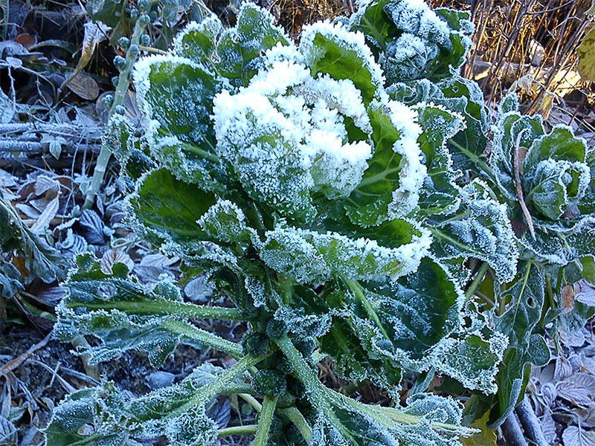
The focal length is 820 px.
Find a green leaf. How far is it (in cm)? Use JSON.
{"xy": [131, 316], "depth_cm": 74.4}
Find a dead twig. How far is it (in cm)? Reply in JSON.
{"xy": [518, 182], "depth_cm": 97.9}
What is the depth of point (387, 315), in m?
0.681
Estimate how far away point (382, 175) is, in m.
0.648
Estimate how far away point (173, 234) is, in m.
0.663
